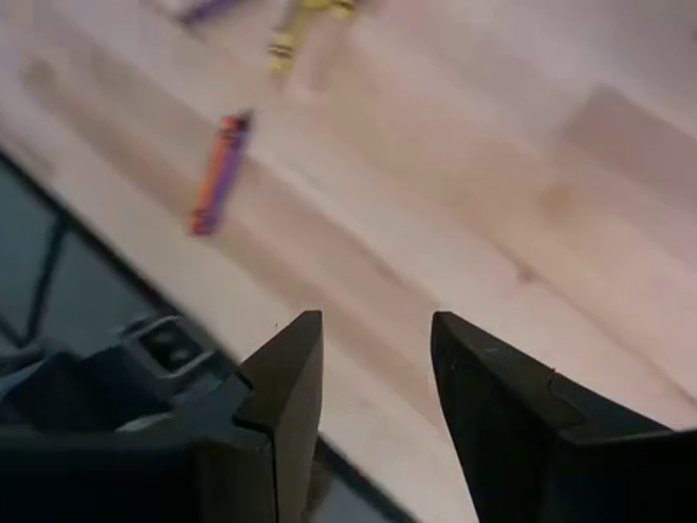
Say the depth of point (x=292, y=448).
A: 7 centimeters B: 10 centimeters C: 15 centimeters D: 4 centimeters
A
Say the depth of the tabletop seen at (x=580, y=218).
A: 23 centimeters B: 11 centimeters
A
Say the depth of point (x=167, y=135).
A: 16 centimeters B: 33 centimeters
B
